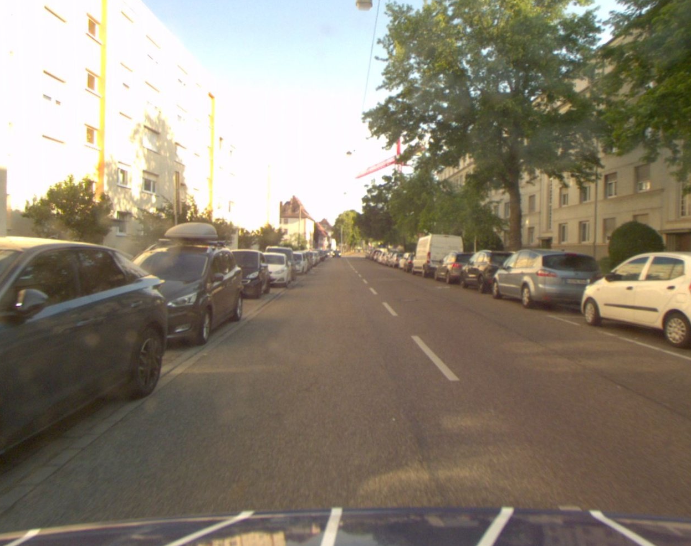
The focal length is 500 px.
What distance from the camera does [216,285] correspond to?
29.2 ft

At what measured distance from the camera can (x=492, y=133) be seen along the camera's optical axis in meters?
27.8

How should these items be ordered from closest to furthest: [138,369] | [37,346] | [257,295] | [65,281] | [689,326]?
[37,346] → [65,281] → [138,369] → [689,326] → [257,295]

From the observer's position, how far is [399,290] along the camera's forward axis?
19362 mm

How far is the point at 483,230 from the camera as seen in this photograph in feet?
130

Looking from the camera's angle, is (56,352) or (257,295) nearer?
(56,352)

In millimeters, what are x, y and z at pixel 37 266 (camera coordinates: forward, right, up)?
(3955, -2439, 56)

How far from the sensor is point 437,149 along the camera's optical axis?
2842 cm

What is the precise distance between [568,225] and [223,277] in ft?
121

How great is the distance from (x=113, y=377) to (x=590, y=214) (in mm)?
38584

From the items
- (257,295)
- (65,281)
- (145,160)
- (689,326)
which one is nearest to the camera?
(65,281)

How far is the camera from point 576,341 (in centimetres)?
901

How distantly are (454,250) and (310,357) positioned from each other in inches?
850

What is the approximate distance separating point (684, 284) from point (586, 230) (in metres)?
33.3

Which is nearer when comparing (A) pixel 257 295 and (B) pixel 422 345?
(B) pixel 422 345

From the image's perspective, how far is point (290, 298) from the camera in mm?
17657

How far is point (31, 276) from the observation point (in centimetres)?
369

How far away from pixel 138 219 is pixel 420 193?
109 feet

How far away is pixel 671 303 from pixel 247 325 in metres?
8.21

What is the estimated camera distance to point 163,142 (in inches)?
1293

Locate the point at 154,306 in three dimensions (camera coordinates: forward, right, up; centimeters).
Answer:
(576, -219, -38)

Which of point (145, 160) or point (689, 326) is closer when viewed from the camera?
point (689, 326)

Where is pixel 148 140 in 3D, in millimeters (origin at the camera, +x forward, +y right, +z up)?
(31110, -12362, 8319)
